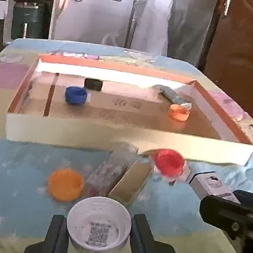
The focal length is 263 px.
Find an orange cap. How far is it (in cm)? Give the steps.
Pixel: (65, 184)
Edges: (47, 185), (84, 185)
Span in the image = 84 - 47 = 37 px
Actual span ≈ 3.1 cm
Distance = focal length * actual span / span in the image = 263 * 3.1 / 37 = 22.0 cm
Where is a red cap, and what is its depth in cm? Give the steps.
Pixel: (168, 161)
Edges: (157, 150), (181, 174)
Span in the image = sqrt((181 - 157)^2 + (174 - 150)^2) = 34 px
Actual span ≈ 3.6 cm
Distance = focal length * actual span / span in the image = 263 * 3.6 / 34 = 27.8 cm
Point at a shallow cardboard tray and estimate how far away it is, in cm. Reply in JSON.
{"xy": [189, 146], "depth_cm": 28.5}
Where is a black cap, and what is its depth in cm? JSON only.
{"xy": [94, 85], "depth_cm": 39.5}
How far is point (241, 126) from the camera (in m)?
0.421
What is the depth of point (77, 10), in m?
1.921
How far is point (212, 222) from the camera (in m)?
0.152
